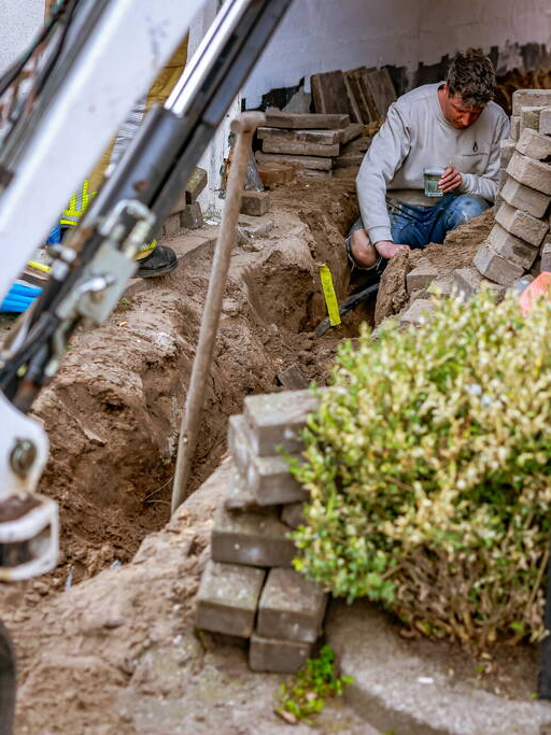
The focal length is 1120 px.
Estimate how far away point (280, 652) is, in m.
3.314
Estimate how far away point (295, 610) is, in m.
3.293
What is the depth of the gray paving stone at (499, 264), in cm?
680.7
